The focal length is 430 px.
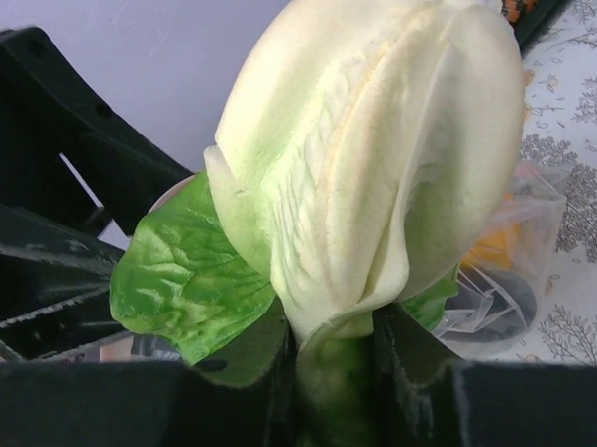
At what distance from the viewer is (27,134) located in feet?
0.623

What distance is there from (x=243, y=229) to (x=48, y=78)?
0.123m

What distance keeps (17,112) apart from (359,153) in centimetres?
16.5

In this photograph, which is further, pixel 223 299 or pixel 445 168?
pixel 223 299

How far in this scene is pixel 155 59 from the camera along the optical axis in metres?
0.693

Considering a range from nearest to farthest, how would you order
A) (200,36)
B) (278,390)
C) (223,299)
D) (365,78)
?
(278,390), (365,78), (223,299), (200,36)

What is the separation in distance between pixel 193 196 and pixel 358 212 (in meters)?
0.090

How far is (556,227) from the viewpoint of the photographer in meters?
0.316

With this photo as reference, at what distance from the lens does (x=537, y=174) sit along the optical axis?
13.51 inches

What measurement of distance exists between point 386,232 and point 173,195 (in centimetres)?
10.0

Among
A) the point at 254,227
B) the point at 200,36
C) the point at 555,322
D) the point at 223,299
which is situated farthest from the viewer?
the point at 200,36

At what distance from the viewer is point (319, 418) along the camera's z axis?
98mm

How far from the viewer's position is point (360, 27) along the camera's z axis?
3.61 inches

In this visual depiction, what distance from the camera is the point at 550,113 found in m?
0.356

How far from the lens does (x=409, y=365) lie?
0.070 metres

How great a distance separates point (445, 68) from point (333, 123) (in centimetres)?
2.7

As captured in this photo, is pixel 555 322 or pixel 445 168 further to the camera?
pixel 555 322

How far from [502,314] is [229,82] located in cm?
61.8

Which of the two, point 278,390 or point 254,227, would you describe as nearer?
point 278,390

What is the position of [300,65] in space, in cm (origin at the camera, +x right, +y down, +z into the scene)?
(0.1, -3.5, 9.6)

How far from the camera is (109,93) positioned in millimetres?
685

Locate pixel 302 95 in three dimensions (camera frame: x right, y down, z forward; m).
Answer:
(0.001, -0.029, 0.097)

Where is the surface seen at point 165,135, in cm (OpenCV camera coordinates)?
(-22.4, -14.9, 75.8)
